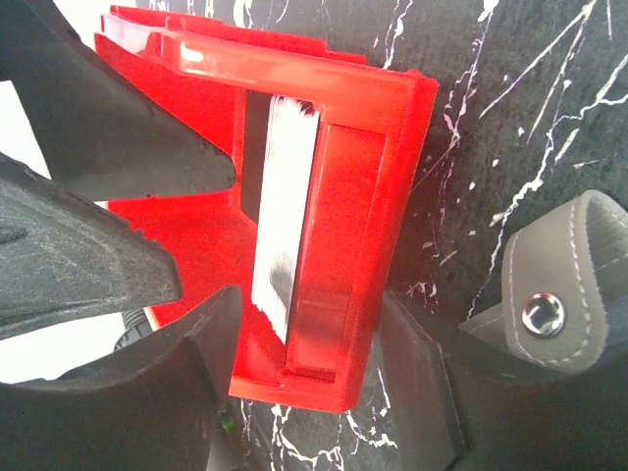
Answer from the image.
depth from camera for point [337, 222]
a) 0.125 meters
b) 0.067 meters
a)
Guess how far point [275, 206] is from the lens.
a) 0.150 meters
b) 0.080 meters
a)
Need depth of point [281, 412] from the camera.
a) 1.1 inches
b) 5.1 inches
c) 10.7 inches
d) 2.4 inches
c)
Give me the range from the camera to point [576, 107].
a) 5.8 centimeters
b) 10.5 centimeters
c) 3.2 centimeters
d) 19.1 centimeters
b)
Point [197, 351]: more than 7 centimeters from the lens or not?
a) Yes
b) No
a)
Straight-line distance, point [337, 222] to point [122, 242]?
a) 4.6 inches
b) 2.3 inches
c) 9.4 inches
b)
